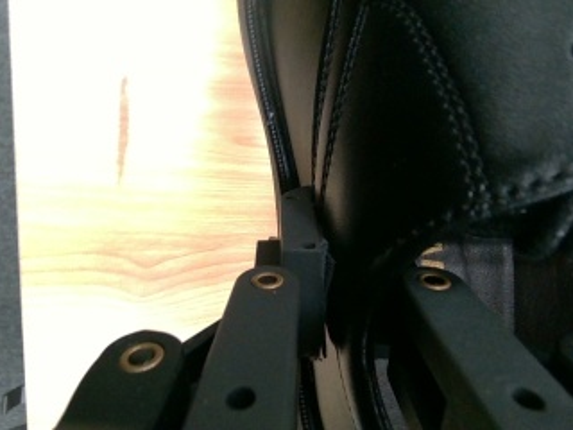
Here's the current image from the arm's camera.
viewer distance to the surface at (104, 296) - 316 millimetres
the shoe at (444, 108) range from camera - 66 millimetres
sensor-to-surface at (67, 291) distance - 308 millimetres
which farther the surface at (316, 253) vs the surface at (61, 158) - the surface at (61, 158)
camera distance difference the surface at (65, 63) vs the surface at (264, 301) - 215 millimetres
estimated depth of the surface at (18, 305) - 917 millimetres
line length the shoe at (444, 108) to the surface at (61, 158) - 303 millimetres
